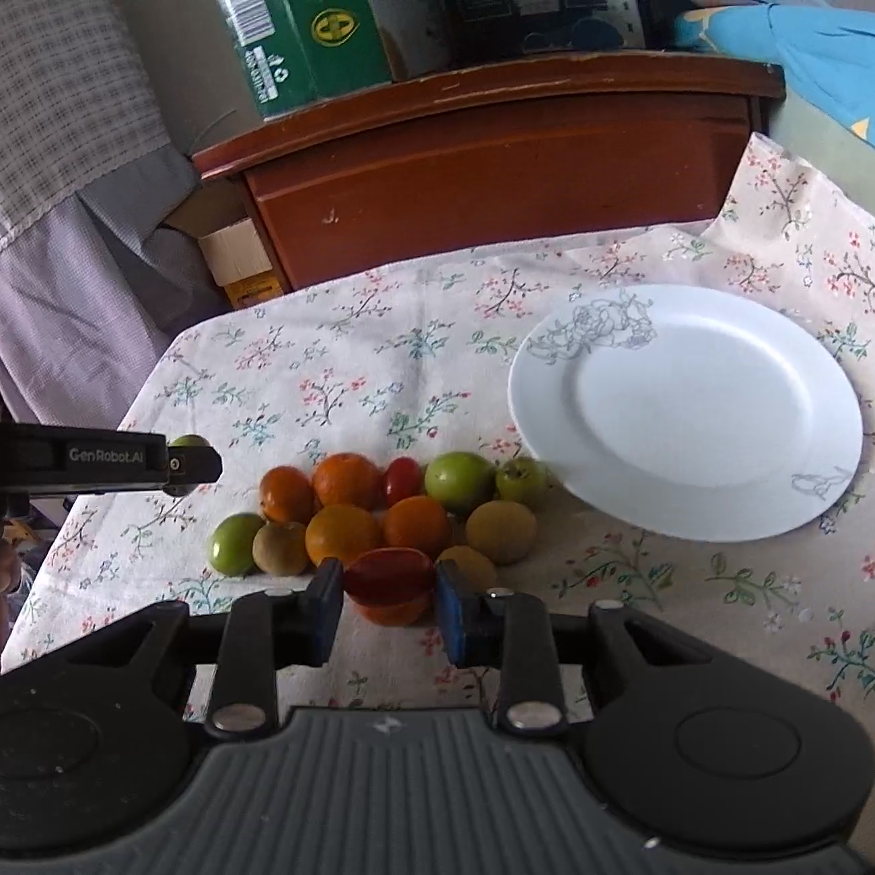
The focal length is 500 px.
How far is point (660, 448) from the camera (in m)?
0.219
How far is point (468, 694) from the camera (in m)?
0.173
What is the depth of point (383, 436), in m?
0.286
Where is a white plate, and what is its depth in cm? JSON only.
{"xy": [693, 414], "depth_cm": 22.5}
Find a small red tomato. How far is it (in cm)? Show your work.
Position in the image: (401, 475)
Endpoints: (383, 487), (421, 469)
Span in pixels = √((421 − 383)² + (487 − 469)²) = 42 px
True span ≈ 2.1 cm
Depth = focal length × true span ÷ span in pixels = 500 × 2.1 ÷ 42 = 25.0 cm
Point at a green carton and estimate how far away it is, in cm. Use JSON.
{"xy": [304, 52], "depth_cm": 28.0}
